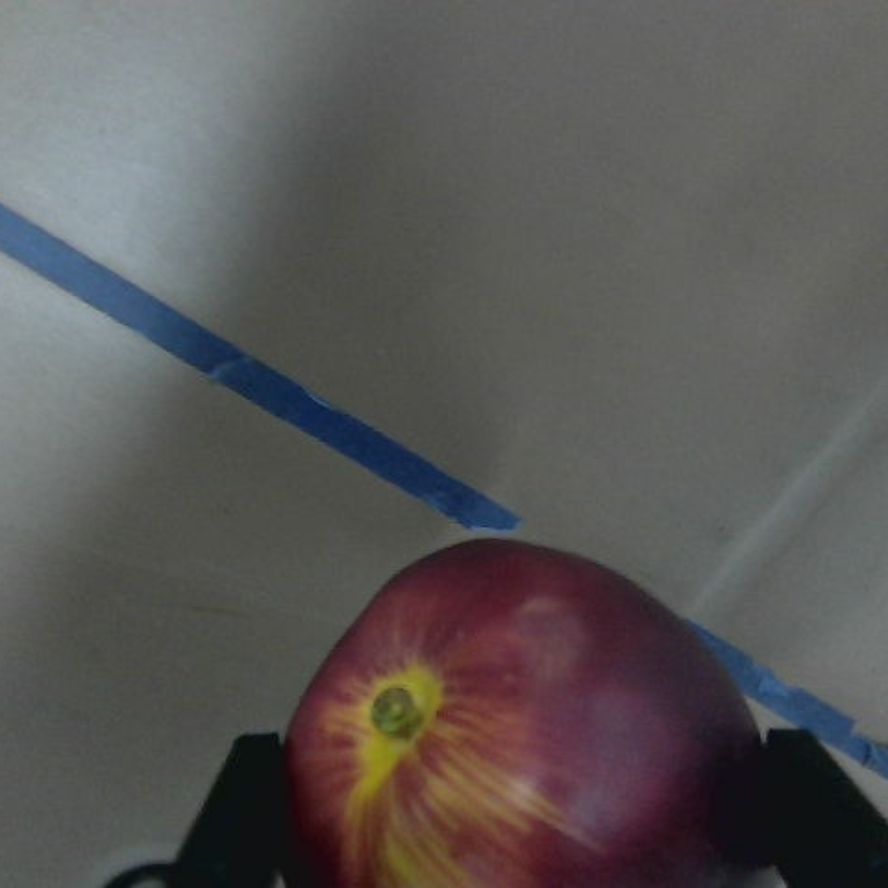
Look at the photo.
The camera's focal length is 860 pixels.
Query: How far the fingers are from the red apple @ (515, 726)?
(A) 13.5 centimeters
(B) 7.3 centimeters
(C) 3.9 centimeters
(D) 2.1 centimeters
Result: (C)
